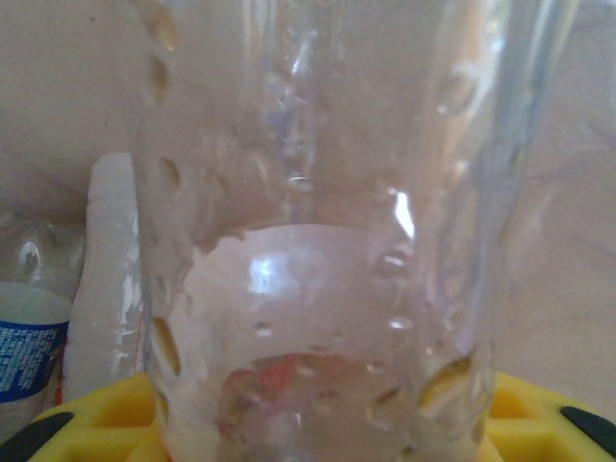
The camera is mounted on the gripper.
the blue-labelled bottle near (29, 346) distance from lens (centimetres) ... 17.9
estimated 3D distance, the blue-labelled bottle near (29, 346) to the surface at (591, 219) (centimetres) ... 24.0
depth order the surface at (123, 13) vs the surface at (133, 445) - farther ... surface at (123, 13)
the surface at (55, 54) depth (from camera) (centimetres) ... 12.8
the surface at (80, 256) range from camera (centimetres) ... 21.2
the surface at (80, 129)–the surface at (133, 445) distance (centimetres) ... 15.2
